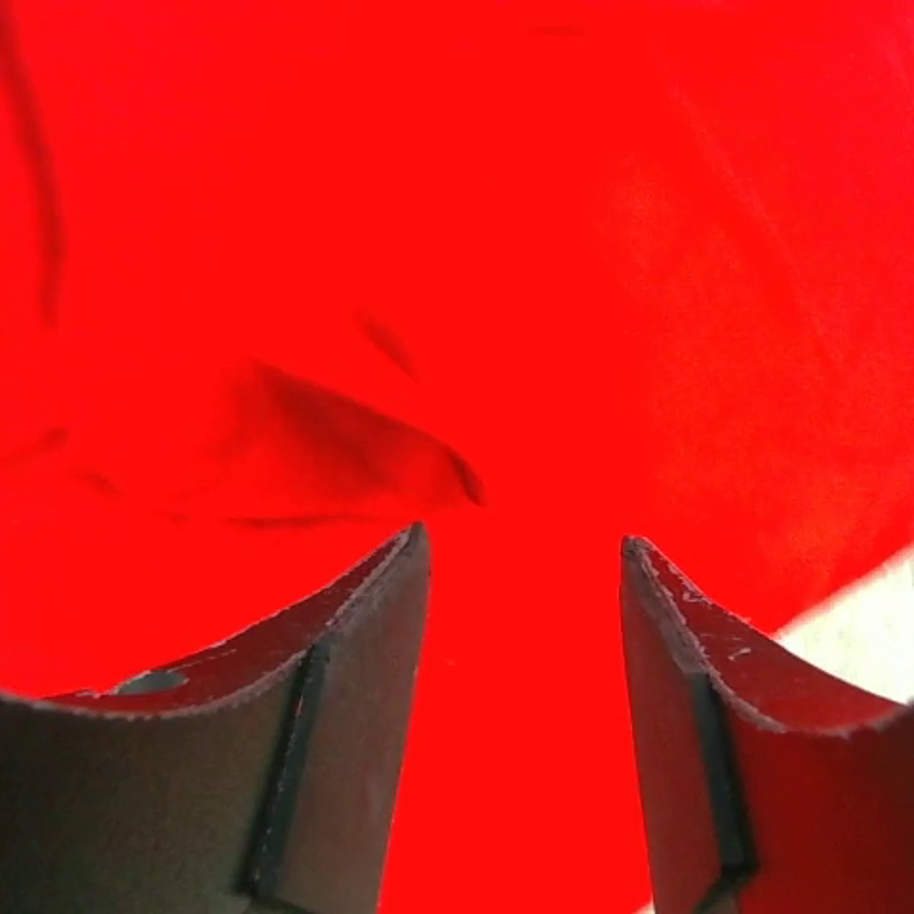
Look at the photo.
<question>how far left or right do the fingers have to go to be in line with the red cloth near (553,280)</question>
<answer>4 millimeters to the right</answer>
